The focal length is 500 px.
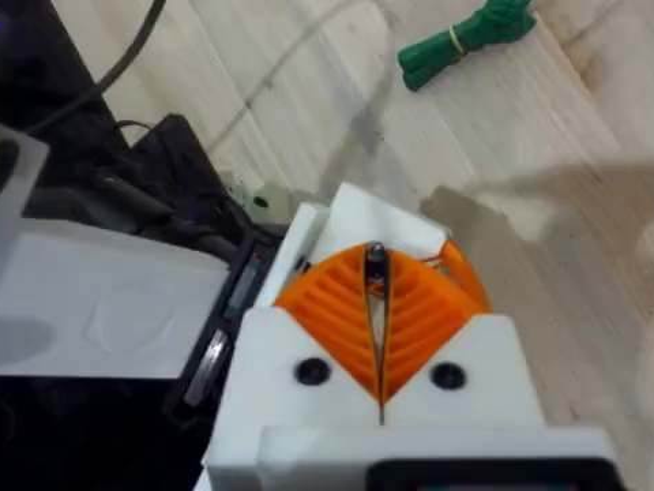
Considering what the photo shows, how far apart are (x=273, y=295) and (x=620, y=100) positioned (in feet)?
0.873

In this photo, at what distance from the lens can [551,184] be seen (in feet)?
1.112

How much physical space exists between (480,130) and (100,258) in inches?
10.69

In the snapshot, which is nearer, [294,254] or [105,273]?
[105,273]

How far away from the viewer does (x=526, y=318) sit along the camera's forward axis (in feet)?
1.170

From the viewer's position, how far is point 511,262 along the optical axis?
0.357m

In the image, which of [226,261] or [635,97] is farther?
[635,97]

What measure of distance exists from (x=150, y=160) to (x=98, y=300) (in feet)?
1.016

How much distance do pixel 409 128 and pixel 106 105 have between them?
1.011ft

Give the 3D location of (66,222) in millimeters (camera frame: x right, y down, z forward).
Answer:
(-92, -8, 185)

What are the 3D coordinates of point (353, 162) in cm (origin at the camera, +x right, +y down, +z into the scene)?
(2.2, -6.7, 40.0)

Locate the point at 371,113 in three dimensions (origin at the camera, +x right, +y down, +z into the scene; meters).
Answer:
(0.035, -0.104, 0.389)

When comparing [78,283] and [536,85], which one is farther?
[536,85]

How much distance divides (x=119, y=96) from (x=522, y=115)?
1.229 ft

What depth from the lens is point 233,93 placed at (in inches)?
17.34

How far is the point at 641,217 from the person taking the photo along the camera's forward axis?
317 mm

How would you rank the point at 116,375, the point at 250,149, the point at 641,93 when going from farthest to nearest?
the point at 250,149 > the point at 641,93 > the point at 116,375

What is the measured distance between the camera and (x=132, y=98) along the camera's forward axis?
48.9 centimetres

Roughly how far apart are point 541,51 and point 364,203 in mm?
211

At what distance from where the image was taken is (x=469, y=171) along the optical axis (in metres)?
0.362

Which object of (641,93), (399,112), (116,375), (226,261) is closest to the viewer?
(116,375)

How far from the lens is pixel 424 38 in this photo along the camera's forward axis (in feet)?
1.196

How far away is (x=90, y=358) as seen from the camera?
0.644ft
